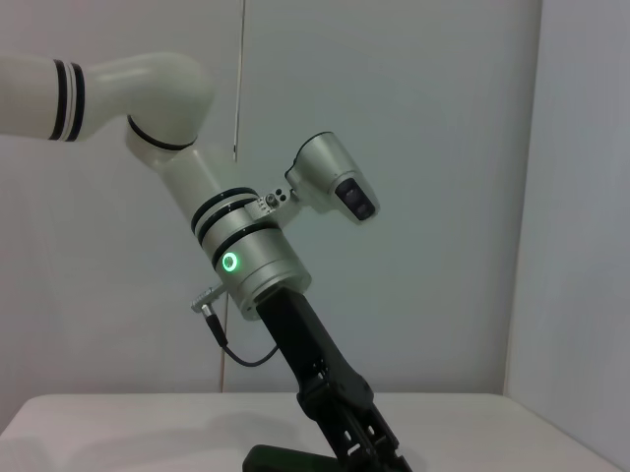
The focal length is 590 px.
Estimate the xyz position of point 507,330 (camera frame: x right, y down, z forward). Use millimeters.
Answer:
(249, 123, 803)

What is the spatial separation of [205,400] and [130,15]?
0.439 meters

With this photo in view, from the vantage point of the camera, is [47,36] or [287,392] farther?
[287,392]

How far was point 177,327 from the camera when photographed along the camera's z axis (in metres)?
0.693

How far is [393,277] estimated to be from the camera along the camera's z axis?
0.751m

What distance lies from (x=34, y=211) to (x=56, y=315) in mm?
116

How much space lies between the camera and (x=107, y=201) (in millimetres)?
661

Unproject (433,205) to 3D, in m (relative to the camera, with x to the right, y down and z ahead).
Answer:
(0.141, -0.043, 0.752)

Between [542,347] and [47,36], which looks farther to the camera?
[542,347]

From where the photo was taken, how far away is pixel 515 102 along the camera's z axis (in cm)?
76.4

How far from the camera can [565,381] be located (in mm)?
705

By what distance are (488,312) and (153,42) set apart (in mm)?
529

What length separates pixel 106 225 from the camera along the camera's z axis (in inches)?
26.12

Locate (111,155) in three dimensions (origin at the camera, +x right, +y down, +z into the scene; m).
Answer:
(-0.230, -0.091, 0.656)

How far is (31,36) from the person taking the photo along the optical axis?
626mm

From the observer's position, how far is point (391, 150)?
2.398ft

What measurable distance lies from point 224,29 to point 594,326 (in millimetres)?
525

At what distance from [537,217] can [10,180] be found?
0.614m

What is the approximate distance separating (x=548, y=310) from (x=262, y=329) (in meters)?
0.350

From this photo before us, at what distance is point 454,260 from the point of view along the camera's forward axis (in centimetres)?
77.0

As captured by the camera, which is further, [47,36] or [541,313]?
[541,313]
